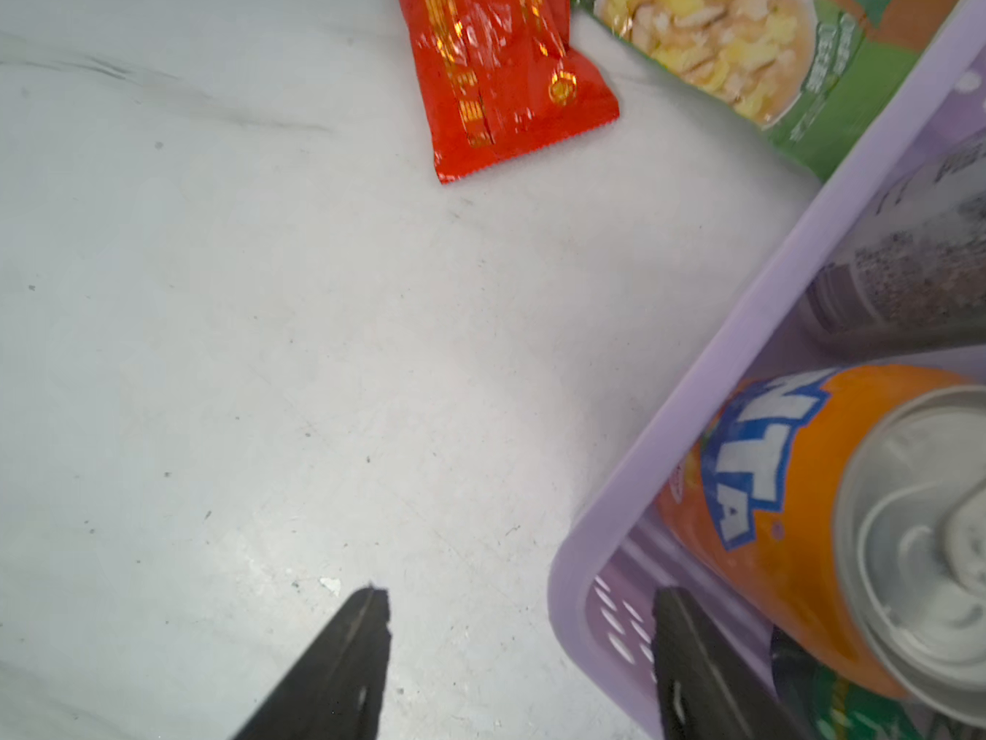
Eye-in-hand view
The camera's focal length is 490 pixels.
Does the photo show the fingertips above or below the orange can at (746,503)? In the photo, the fingertips are below the orange can at (746,503).
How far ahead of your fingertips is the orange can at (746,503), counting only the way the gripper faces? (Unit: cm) Around 1.8 cm forward.
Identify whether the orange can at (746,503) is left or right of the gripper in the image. Should be right.
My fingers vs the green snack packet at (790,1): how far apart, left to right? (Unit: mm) Should be 109 mm to the right.
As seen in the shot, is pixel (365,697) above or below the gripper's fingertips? In the shot, pixel (365,697) is below the gripper's fingertips.
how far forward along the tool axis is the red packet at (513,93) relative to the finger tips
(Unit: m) Around 0.166 m forward.
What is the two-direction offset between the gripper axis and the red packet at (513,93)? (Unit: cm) It's 0.6 cm to the left and 8.1 cm up in the gripper's frame.
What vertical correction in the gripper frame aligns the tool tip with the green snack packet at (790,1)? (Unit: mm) Go 113 mm up.
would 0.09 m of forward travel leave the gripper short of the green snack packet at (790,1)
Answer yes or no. Yes
